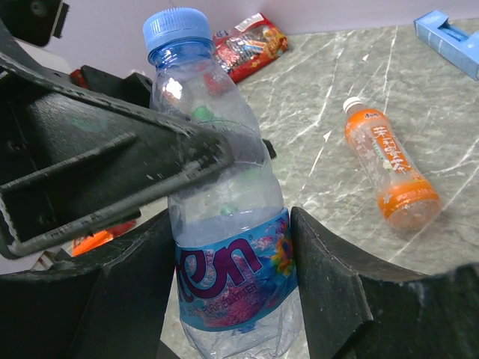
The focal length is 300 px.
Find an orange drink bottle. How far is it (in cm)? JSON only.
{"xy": [389, 176], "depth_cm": 36.2}
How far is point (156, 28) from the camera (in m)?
0.13
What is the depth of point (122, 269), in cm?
8.0
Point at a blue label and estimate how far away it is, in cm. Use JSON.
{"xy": [238, 278], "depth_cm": 11.3}
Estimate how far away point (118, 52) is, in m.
0.74
